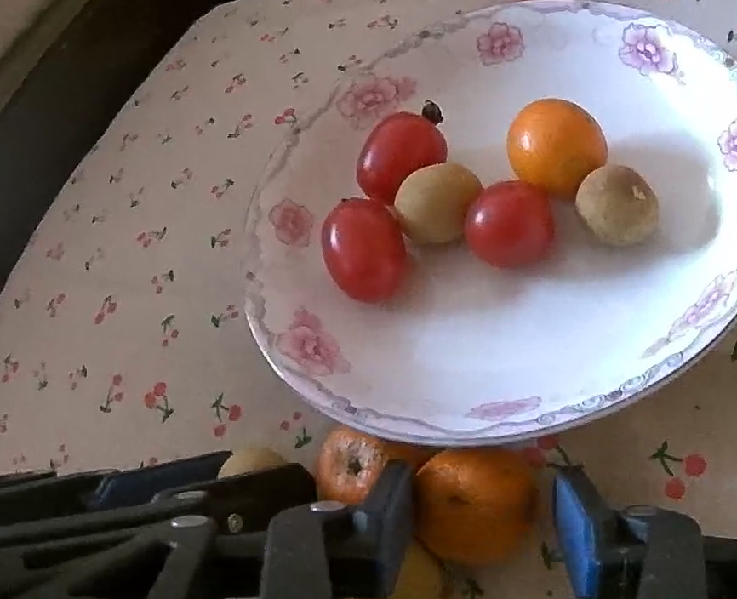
Work out how far point (187, 442) is from the camera's viewpoint.
0.234 m.
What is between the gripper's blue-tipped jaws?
An orange fruit is between the jaws, though it isn't clear whether they are touching it.
Based on this photo, what's the distance between the plate near (646, 309) and point (187, 442)?
0.172 m.
Estimate the camera's range to the plate near (646, 309).
0.174 m.
Is point (472, 546) less than 0.08 m from the camera? Answer yes or no.
No.
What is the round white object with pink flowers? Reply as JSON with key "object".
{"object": "plate"}
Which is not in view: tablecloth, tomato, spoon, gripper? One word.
Spoon
